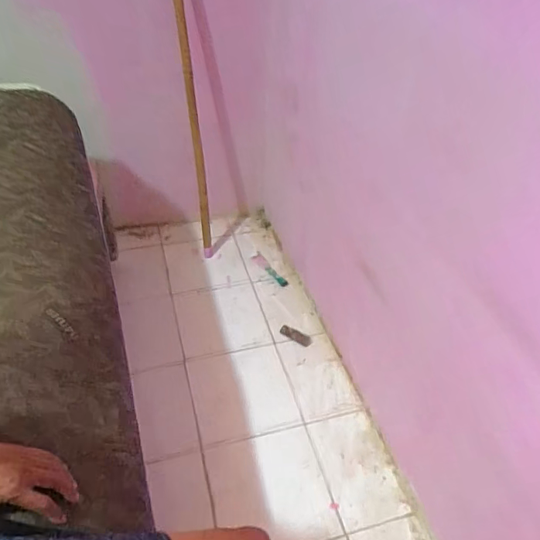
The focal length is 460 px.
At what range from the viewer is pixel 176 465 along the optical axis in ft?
4.055

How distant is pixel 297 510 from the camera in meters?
1.140

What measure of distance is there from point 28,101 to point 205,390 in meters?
0.947

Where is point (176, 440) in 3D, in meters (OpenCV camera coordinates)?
(-0.263, 0.480, 1.291)

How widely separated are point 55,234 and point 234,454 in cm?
74.7

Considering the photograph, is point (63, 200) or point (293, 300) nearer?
point (63, 200)

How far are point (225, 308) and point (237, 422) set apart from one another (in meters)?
0.468

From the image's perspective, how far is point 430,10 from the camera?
2.867ft

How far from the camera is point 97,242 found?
3.137 feet

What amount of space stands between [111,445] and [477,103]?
1168 millimetres

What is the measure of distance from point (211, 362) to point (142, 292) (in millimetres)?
431

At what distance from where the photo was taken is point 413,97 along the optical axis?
125.3cm

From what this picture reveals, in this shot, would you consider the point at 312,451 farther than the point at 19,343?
Yes

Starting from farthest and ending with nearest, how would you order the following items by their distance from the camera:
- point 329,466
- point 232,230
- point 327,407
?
point 232,230 → point 327,407 → point 329,466

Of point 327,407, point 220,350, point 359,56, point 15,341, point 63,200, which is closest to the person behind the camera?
point 15,341

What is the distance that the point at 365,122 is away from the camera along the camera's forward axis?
4.599ft

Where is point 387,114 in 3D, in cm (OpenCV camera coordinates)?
(34.6, -45.4, 134.2)

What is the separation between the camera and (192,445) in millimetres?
1282

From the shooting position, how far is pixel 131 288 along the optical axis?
5.545 ft

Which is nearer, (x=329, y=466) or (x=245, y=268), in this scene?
(x=329, y=466)

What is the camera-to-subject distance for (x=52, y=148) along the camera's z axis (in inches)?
44.14

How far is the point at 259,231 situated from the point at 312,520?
3.725ft

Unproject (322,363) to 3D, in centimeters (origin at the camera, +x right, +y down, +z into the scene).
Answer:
(16.8, 30.2, 147.2)
